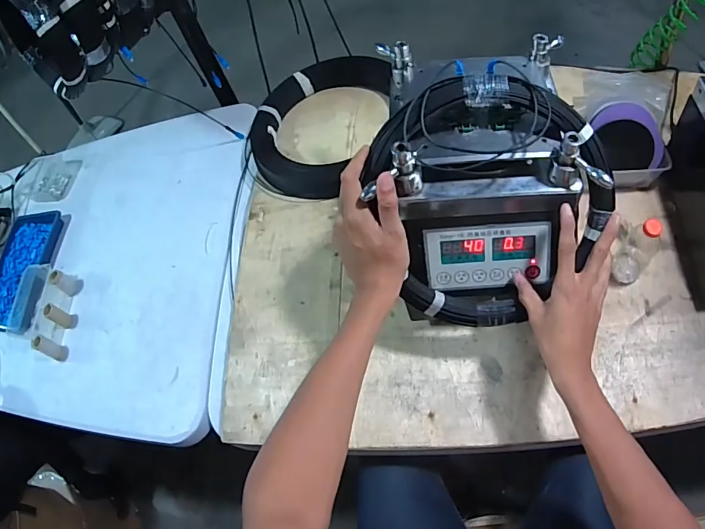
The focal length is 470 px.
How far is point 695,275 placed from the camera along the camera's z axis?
0.59 m

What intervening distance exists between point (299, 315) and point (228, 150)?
0.44 metres

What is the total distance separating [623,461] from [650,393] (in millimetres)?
236

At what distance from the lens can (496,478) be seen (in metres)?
1.11

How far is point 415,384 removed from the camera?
64.2cm

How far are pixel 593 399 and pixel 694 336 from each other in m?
0.30

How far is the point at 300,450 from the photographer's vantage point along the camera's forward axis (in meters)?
0.38

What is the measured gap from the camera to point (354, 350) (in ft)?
1.50

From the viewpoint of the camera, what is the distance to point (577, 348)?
44.8 centimetres

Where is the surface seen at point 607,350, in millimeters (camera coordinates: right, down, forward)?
(365, 126, 593)

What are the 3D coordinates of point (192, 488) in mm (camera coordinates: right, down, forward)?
(-566, 733, 1376)

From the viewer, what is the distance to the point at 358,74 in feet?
3.00

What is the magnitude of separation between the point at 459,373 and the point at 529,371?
0.332 feet

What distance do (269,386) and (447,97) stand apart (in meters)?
0.48

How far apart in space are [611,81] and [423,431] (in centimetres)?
59.6

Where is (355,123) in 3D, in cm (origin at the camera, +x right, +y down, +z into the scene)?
(-0.1, -27.3, 88.2)

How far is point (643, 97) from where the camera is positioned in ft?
2.03

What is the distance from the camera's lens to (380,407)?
637 mm
